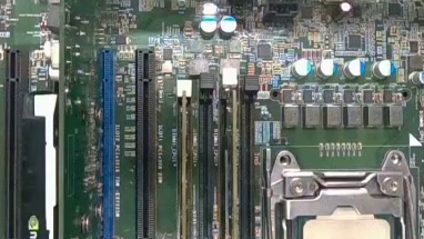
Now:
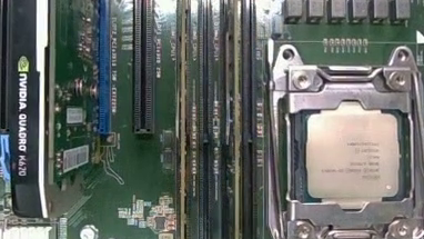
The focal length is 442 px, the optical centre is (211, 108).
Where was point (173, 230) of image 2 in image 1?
out of view
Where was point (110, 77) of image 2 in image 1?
[113, 183]
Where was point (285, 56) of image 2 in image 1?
[282, 160]
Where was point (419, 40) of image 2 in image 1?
[411, 143]
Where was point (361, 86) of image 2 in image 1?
[355, 191]
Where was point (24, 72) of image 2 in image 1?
[35, 230]
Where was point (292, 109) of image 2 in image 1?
[289, 215]
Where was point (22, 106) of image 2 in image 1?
out of view
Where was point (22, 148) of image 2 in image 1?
out of view
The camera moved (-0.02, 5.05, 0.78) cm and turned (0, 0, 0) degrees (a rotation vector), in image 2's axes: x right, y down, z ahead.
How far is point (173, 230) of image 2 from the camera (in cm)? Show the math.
In image 1: out of view, so can't triangulate
Estimated depth ≈ 20.4 cm
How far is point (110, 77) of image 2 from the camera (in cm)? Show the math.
In image 1: (113, 183)
Lens distortion: small
Without the rotation = (113, 183) rotated by (0, 0, 0) degrees = (113, 183)
Disparity in y = 183 − 77 = 106 px
Pixels from centre = 183 − 108 = 75 px
Depth = (focal length × move down − pixels from centre × move ahead) ÷ disparity = (442 × 5.05 − 75 × 0.78) ÷ 106 = (2232.1 − 58.5) ÷ 106 = 2173.6 ÷ 106 = 20.5 cm
